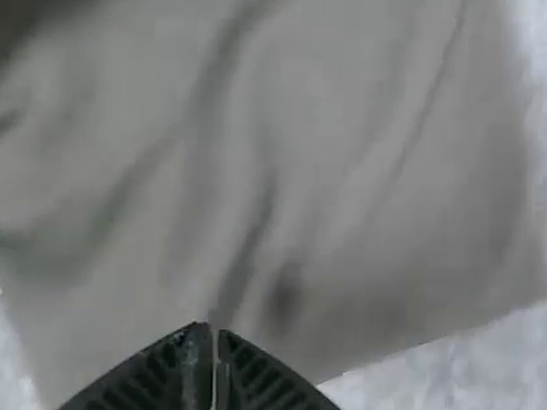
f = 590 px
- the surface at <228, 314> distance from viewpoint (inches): 7.6
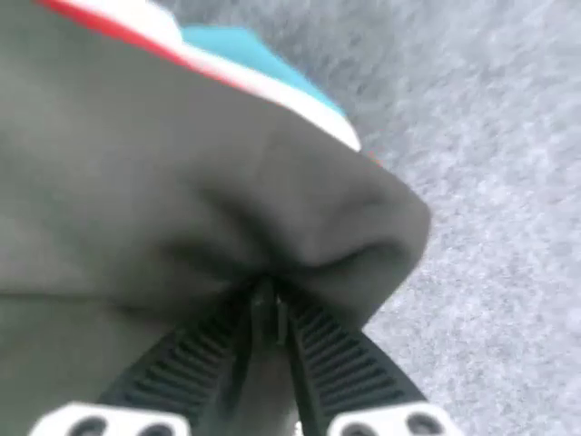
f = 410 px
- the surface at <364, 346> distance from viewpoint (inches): 3.8
